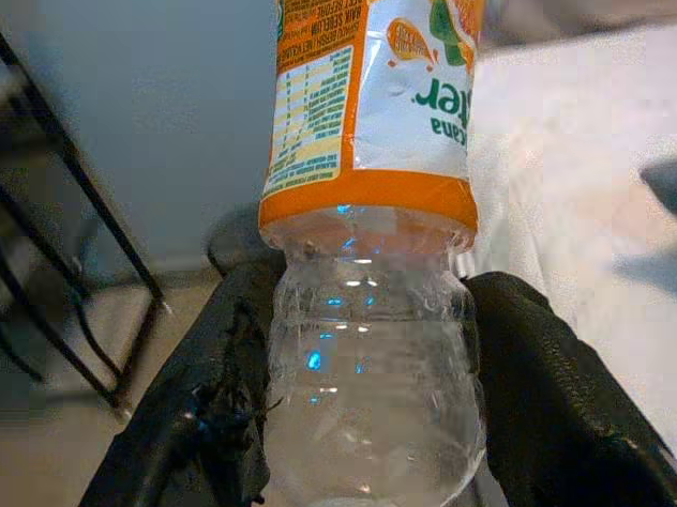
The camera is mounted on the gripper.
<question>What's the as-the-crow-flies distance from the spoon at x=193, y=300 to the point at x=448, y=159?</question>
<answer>I don't see a spoon.</answer>
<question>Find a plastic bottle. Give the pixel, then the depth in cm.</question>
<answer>x=370, y=319, 7.8 centimeters</answer>
